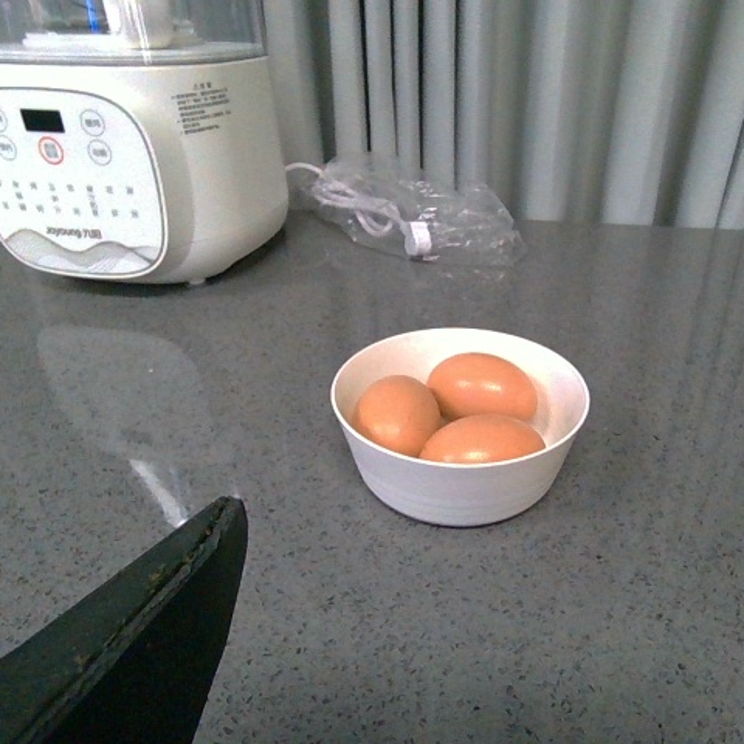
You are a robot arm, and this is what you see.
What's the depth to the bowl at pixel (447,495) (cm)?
25.1 centimeters or so.
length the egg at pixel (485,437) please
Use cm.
About 4.8 centimeters, I think.
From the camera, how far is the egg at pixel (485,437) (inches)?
10.1 inches or so.
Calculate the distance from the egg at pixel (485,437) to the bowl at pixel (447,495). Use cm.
Around 2.9 centimeters, point to point.
